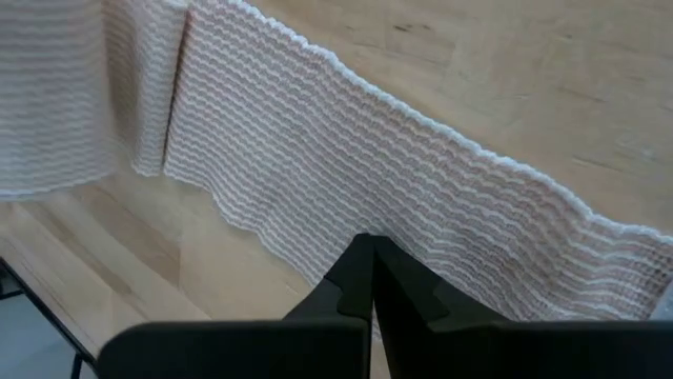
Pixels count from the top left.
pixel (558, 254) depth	7.0cm
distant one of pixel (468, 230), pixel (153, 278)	Pixel (153, 278)
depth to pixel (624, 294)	6.7cm
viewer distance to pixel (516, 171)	7.0cm
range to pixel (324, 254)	10.4cm
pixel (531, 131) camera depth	6.7cm
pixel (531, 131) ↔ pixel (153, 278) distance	14.8cm
